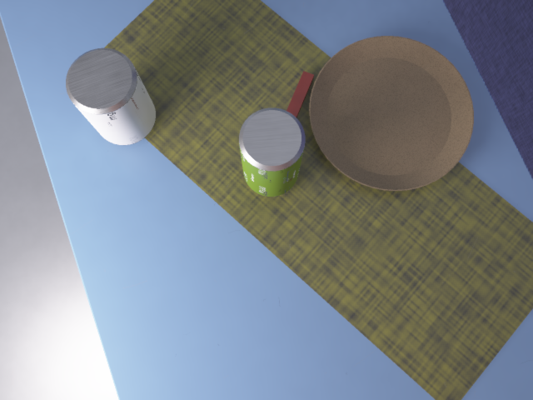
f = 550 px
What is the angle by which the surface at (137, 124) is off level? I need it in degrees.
90°
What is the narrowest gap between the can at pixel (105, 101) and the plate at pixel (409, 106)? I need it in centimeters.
19 centimetres
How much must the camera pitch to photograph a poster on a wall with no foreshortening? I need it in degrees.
78°
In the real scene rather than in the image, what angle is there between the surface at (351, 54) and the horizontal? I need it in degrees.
33°
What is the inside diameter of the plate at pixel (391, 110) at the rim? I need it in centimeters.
19 centimetres
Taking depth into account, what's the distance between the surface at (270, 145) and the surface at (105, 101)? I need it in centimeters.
18 centimetres
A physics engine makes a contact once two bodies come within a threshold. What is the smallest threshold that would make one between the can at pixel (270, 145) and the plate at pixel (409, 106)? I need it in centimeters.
3 centimetres
